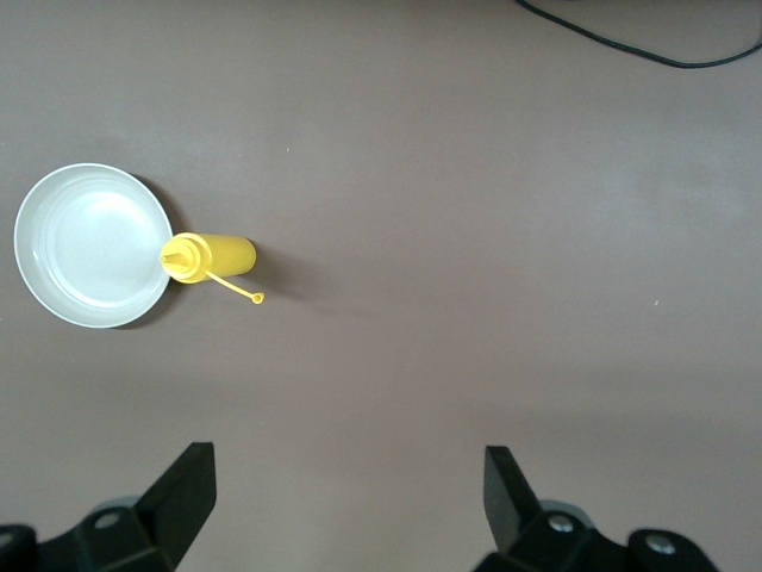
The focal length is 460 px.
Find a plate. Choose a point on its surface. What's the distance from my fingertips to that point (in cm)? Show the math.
Where the fingertips would meet: pixel (353, 455), depth ≈ 16.4 cm
Plate: pixel (93, 229), depth ≈ 56.7 cm
Forward = object depth − fingertip depth = 56.7 − 16.4 = 40.3 cm
Right of the fingertips ≈ -34.9 cm
Down from the fingertips ≈ -13.2 cm
Straight-line distance = √(forward² + right² + down²) = √(40.3² + (-34.9)² + (-13.2)²) = 54.9 cm
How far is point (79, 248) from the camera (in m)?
0.570
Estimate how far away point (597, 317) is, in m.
0.557
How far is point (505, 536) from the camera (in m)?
0.121
